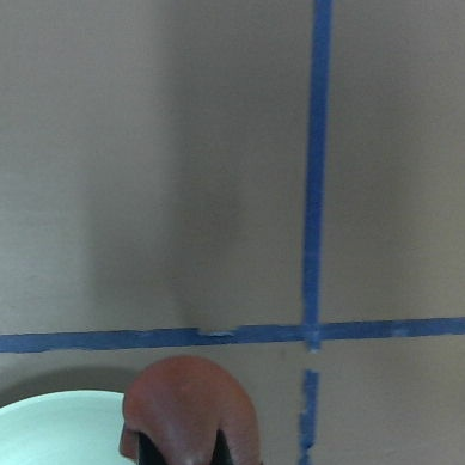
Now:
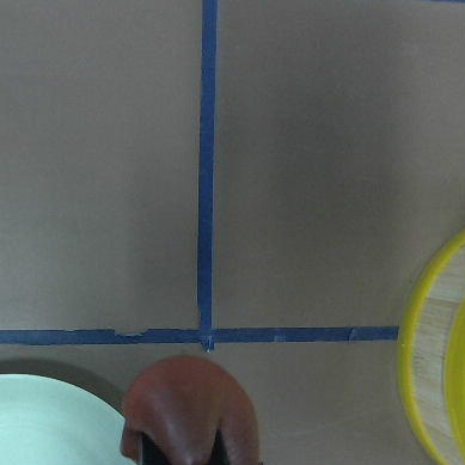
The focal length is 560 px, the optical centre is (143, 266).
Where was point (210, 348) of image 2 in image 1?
[316, 346]
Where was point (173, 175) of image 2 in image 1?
[273, 130]
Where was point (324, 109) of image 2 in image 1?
[464, 41]
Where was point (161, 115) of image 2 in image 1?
[258, 52]
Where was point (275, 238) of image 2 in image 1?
[398, 209]
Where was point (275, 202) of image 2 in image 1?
[399, 163]
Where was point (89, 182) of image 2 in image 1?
[165, 142]
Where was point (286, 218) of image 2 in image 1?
[412, 183]
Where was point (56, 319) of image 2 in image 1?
[126, 318]
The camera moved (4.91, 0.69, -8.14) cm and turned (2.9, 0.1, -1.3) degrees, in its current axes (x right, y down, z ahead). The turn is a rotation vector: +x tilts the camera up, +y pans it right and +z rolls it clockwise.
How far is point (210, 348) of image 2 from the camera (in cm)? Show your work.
Match in image 1: (316, 346)
Lens distortion: small
With the camera's turn undone = (316, 346) rotated by (-2.9, -0.1, 1.3) degrees = (314, 379)
Parallax in x = 314 - 210 = 104 px
Pixels from centre = 314 - 143 = 171 px
Depth = (focal length * move right - pixels from centre * move ahead) / parallax = (560 * 4.91 - 171 * (-8.14)) / 104 = (2749.6 - (-1391.94)) / 104 = 4141.54 / 104 = 39.8 cm
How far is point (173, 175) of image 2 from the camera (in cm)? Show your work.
Match in image 1: (273, 130)
Lens distortion: small
With the camera's turn undone = (273, 130) rotated by (-2.9, -0.1, 1.3) degrees = (273, 163)
Parallax in x = 273 - 173 = 100 px
Pixels from centre = 273 - 143 = 130 px
Depth = (focal length * move right - pixels from centre * move ahead) / parallax = (560 * 4.91 - 130 * (-8.14)) / 100 = (2749.6 - (-1058.2)) / 100 = 3807.8 / 100 = 38.1 cm
